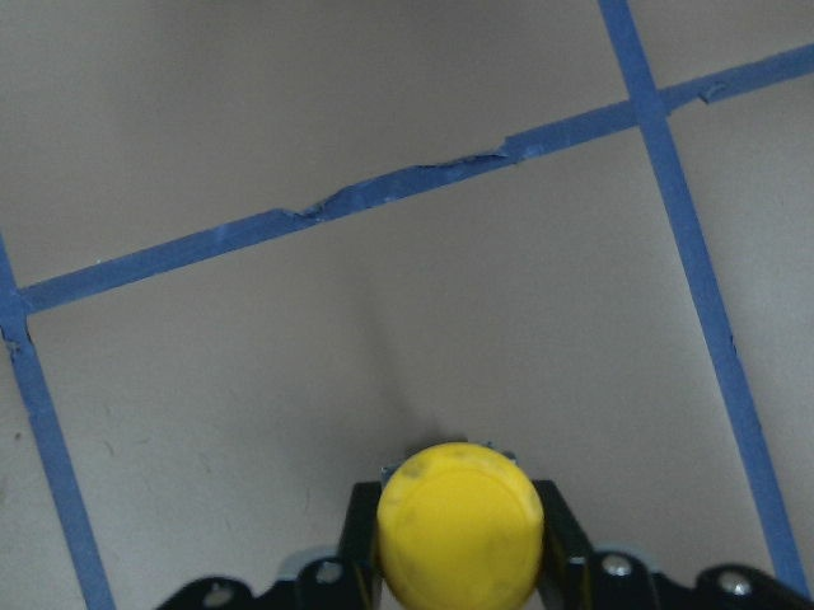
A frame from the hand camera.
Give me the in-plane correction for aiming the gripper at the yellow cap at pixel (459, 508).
Right: 0.0 cm and up: 1.2 cm
